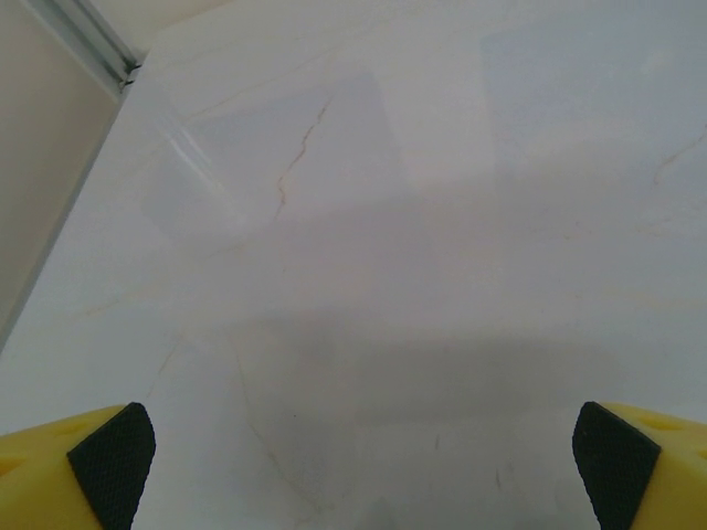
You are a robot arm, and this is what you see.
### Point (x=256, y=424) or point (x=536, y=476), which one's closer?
point (x=536, y=476)

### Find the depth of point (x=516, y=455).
14.4 cm

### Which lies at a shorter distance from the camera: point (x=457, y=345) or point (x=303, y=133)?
point (x=457, y=345)

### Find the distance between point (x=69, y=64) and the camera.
45.4 cm

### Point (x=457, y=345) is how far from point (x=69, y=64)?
50.5 cm

